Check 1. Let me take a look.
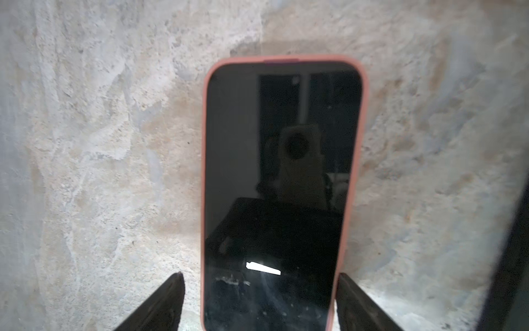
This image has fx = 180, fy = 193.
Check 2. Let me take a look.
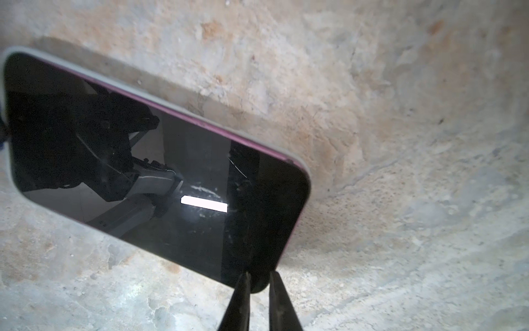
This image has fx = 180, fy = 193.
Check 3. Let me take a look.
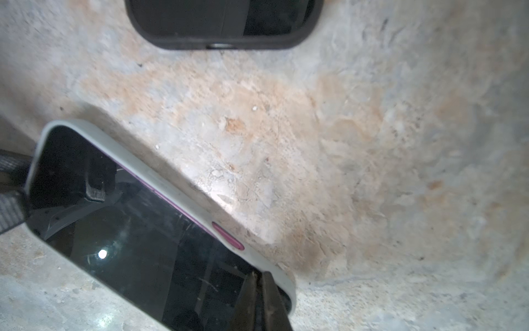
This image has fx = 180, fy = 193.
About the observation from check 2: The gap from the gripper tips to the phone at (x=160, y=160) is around 3.0 inches.
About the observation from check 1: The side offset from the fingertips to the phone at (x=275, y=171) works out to 0.4 inches to the right.
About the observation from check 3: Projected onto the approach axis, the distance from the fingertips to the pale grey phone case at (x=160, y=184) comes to 0.7 inches.
